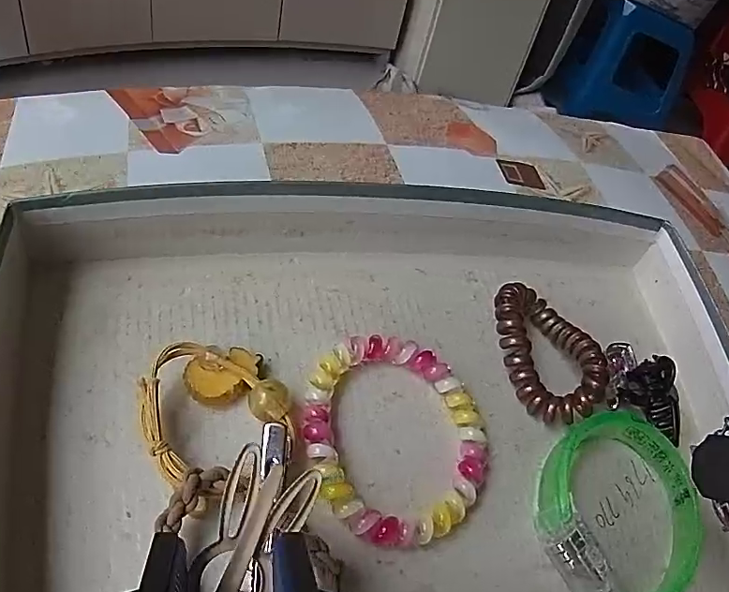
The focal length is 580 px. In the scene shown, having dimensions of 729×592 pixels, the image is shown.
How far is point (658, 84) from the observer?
4.720 feet

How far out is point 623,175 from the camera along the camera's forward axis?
13.48 inches

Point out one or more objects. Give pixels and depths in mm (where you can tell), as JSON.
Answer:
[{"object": "shallow white tray", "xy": [36, 361], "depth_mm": 173}, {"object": "silver rabbit-shaped hair clip", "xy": [239, 510]}]

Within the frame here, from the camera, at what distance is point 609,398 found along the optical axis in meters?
0.214

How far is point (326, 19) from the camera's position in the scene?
1.270 m

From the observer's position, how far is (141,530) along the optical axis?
149 mm

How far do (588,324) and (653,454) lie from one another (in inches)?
2.56

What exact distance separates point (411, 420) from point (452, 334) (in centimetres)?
4.3

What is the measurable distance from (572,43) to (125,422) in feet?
4.895

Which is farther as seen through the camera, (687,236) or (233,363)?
(687,236)

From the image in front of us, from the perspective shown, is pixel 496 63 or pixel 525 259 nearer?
pixel 525 259

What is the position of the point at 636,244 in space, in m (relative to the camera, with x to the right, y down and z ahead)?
(0.139, -0.030, 0.270)

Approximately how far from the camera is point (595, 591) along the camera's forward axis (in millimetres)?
166

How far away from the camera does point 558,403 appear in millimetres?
201

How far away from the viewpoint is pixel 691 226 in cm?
33.1

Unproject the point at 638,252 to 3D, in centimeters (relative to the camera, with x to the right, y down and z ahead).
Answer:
(14.2, -2.7, 27.5)

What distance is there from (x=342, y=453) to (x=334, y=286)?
0.069 meters

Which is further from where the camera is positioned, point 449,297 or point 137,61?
point 137,61
